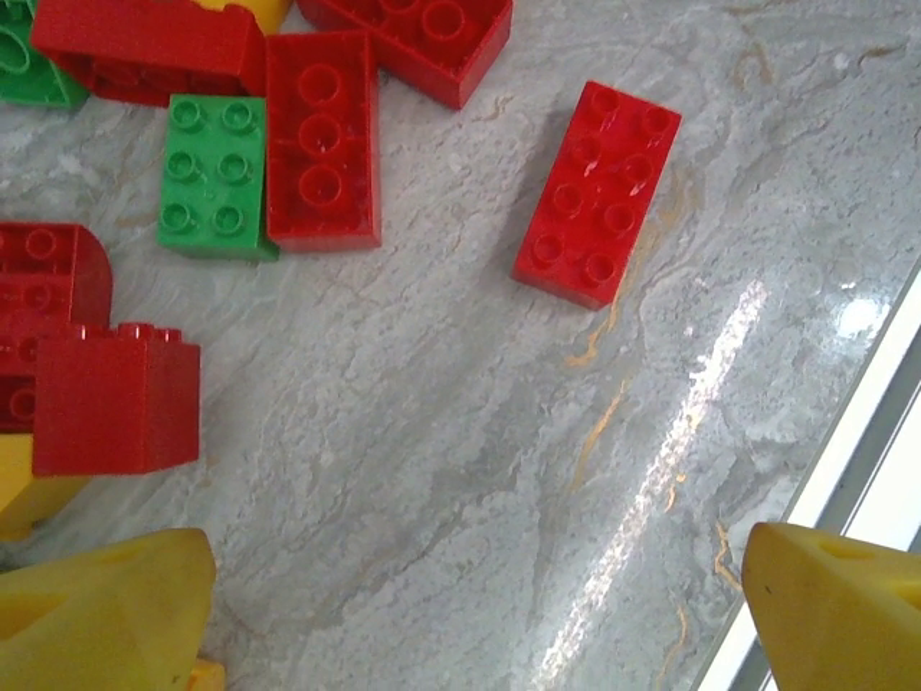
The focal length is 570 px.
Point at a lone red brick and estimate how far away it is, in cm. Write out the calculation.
Location: (597, 193)
Edge pixels: (559, 295), (633, 97)
Apparent span = sqrt((633 - 559)**2 + (295 - 97)**2) = 211 px
True span ~ 6.5 cm
Distance = focal length * true span / apparent span = 570 * 6.5 / 211 = 17.6 cm
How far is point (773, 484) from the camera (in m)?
0.183
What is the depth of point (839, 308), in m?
0.187
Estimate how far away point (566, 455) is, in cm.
18.4
